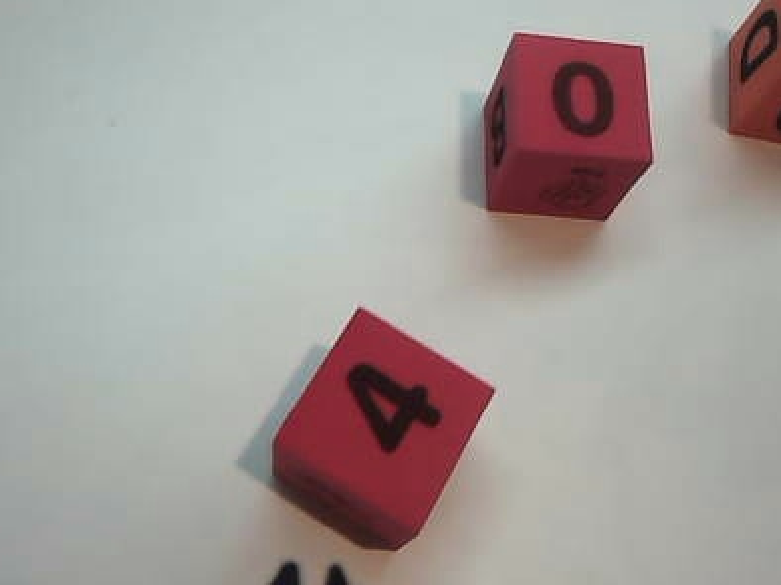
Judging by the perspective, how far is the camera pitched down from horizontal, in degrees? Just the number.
68

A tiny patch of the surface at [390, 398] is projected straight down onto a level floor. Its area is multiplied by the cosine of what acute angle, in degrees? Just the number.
0

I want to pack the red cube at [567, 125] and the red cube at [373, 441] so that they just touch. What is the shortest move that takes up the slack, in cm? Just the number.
8.0

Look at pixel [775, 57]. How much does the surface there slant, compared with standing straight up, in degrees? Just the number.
1

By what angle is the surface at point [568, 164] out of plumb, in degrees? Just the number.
2

